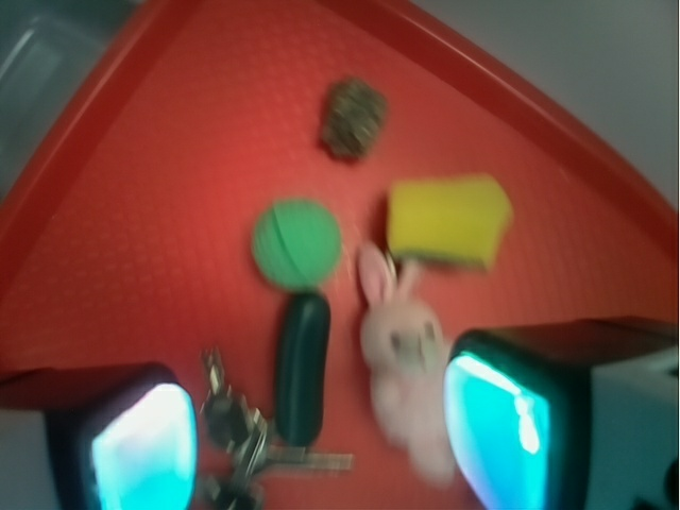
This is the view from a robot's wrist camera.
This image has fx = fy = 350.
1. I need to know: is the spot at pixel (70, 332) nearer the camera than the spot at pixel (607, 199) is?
Yes.
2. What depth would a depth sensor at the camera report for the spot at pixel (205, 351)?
The image puts the spot at pixel (205, 351) at a depth of 17 cm.
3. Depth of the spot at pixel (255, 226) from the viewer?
The camera is separated from the spot at pixel (255, 226) by 18 cm.
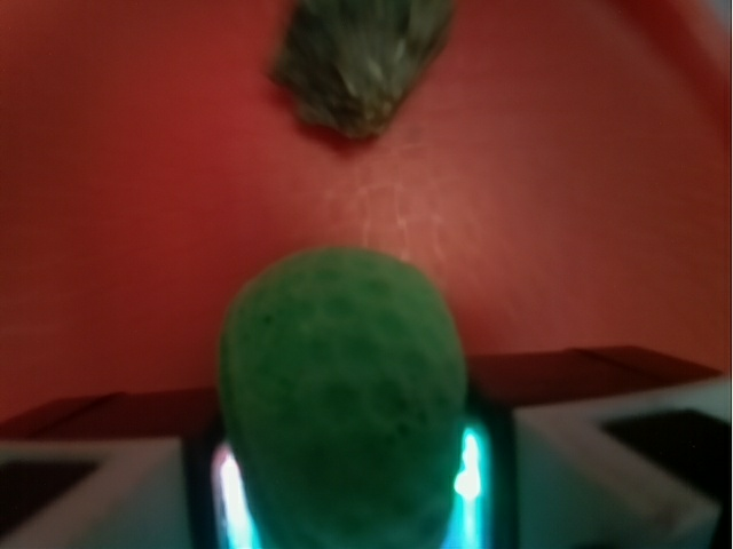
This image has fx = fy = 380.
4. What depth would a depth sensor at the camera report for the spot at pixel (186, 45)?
The image puts the spot at pixel (186, 45) at a depth of 9 cm.
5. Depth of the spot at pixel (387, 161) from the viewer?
The camera is separated from the spot at pixel (387, 161) by 9 cm.
